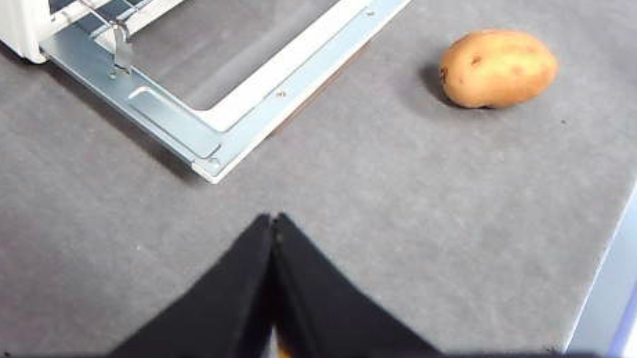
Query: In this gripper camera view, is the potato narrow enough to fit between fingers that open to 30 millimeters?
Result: no
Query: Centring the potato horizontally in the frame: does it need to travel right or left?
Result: left
